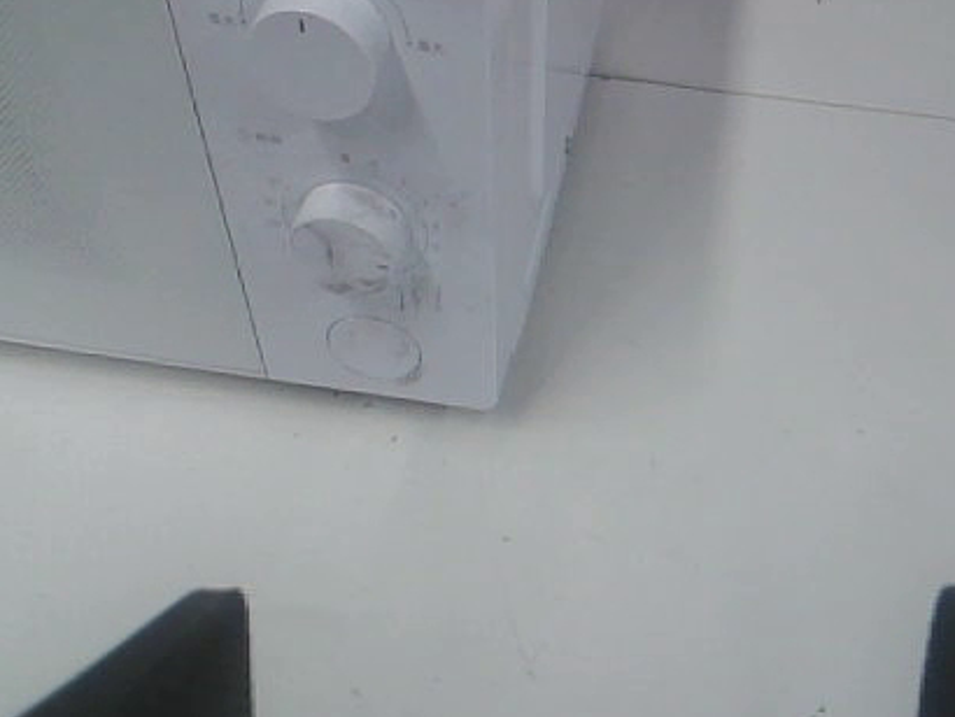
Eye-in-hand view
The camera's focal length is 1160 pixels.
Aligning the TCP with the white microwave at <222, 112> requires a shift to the left.
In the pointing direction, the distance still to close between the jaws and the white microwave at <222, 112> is 26.2 cm.
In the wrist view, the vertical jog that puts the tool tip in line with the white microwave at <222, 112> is 1.8 cm up.
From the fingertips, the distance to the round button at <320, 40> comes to 23.6 cm.
